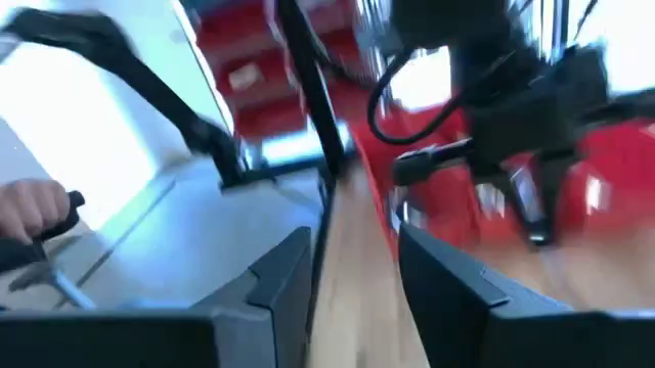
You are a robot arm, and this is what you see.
Query: depth of point (551, 208)
Measure in meters. Use a full sentence.
Result: The distance from the camera to point (551, 208) is 0.24 metres.
Query: depth of point (385, 151)
Measure in meters. Use a full sentence.
Result: The distance from the camera to point (385, 151) is 0.56 metres.
Query: depth of point (225, 113)
Measure in meters. Use a full sentence.
Result: The distance from the camera to point (225, 113) is 2.59 metres.
Query: depth of point (224, 292)
Measure in meters. Use a full sentence.
Result: The distance from the camera to point (224, 292) is 0.06 metres.
Query: depth of point (189, 83)
Measure in meters. Use a full sentence.
Result: The distance from the camera to point (189, 83) is 2.56 metres.
